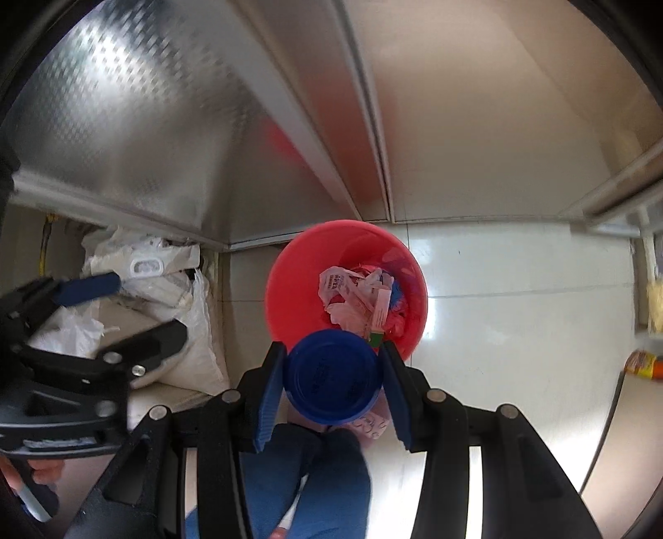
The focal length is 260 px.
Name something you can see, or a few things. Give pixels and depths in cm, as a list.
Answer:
- round blue cup [331, 379]: 10.1 cm

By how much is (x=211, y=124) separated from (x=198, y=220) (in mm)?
256

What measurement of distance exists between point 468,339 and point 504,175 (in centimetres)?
34.0

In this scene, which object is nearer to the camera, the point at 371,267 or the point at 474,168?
the point at 474,168

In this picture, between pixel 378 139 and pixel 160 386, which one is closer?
pixel 378 139

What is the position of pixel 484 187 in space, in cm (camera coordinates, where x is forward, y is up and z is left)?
(30.6, 13.9, -22.2)

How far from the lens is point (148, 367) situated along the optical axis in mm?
80

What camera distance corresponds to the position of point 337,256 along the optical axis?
1.435 feet

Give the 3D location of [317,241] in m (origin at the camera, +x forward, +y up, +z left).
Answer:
(0.359, 0.058, 0.022)

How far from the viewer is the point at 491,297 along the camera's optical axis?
1.520 feet

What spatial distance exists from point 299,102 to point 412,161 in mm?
150

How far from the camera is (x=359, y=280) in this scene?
47.2 cm

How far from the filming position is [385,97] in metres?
0.152

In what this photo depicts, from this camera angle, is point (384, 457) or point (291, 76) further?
point (384, 457)

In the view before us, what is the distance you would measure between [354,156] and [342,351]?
21.5 cm

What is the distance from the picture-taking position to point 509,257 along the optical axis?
1.500ft

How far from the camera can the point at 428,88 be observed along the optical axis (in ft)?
0.449

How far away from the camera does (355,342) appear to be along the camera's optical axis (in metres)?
0.105
